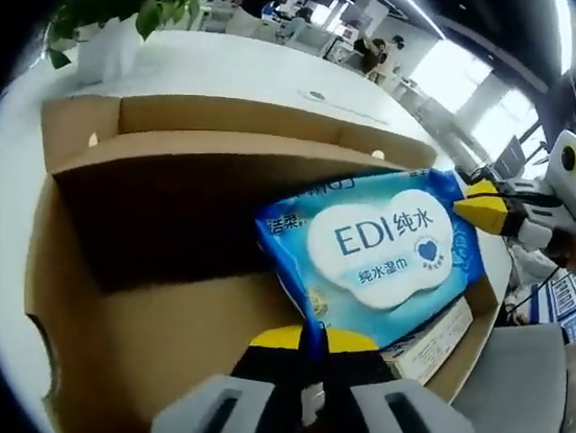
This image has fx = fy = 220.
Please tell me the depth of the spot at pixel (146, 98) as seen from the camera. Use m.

0.168 m.

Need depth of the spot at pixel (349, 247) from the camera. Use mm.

126 mm.

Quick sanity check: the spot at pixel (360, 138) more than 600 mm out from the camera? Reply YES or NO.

NO.

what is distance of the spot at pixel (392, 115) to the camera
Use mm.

661 mm.

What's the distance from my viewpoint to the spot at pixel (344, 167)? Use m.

0.135 m.

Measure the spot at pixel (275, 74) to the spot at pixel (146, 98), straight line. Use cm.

37.5 cm.

